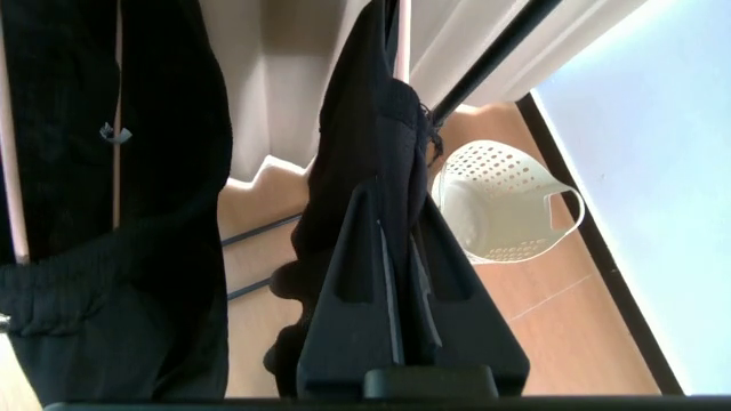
Which is farther out, point (x=656, y=216) or point (x=88, y=331)?
Answer:
Point (x=656, y=216), I'd say.
How distant is point (x=507, y=196) from point (x=569, y=215)?
Answer:
Best guess: 0.21m.
Compute the depth of point (x=569, y=215) in camera coordinates.
Answer:
Point (x=569, y=215) sits about 1.27m away.
Tell me the distance from the viewpoint to point (x=508, y=296).
Answer:
Somewhere near 1.38m.
How far away does point (x=507, y=196) sit from the point where this was shot?
Answer:
It's roughly 1.32m from the lens.
how far is it point (x=88, y=331) to point (x=595, y=178)
Answer:
I'd say 1.62m.
